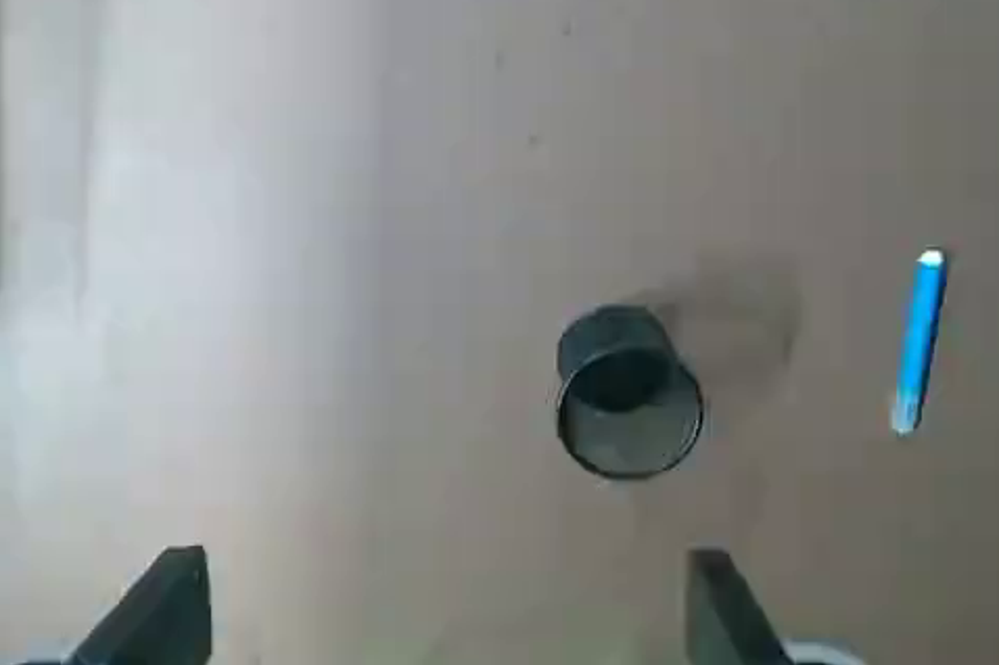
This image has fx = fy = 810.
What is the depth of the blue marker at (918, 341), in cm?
60.3
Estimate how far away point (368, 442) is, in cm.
61.1
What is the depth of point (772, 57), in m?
0.529
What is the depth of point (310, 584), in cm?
64.5
